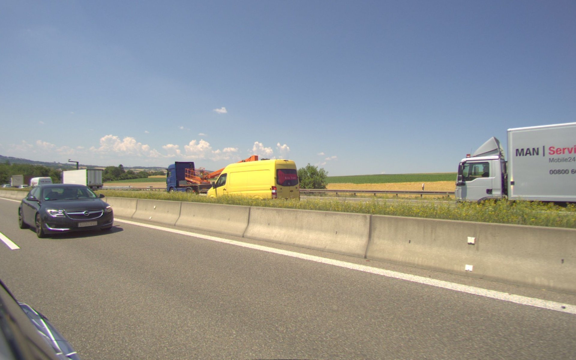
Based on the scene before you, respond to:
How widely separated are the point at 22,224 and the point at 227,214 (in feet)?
25.1

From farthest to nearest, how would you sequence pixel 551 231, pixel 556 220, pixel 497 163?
pixel 497 163, pixel 556 220, pixel 551 231

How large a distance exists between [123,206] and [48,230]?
12.5 feet

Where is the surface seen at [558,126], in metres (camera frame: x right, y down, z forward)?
(9.18, -1.70, 10.00)

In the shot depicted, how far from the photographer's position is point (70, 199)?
450 inches

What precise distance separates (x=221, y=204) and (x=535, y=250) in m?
8.16

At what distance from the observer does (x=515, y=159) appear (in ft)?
35.8

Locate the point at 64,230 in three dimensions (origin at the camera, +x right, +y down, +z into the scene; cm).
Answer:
(-717, 164, 979)

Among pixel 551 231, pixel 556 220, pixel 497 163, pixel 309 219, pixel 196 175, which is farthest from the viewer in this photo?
pixel 196 175

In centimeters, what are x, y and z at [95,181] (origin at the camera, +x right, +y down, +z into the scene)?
(-3336, 33, 5303)

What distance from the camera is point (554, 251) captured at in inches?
159

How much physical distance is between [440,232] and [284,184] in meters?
8.66

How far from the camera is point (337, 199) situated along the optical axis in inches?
342

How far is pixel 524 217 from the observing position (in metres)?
5.65

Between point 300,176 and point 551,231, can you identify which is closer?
point 551,231

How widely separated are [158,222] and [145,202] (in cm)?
169

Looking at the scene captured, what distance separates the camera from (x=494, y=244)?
14.6ft

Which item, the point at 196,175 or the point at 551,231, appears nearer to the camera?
the point at 551,231

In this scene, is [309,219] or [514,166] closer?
[309,219]

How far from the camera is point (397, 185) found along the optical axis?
2921 inches

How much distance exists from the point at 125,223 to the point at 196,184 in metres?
21.3

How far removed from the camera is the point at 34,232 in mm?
9516

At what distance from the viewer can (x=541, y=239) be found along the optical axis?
4143mm
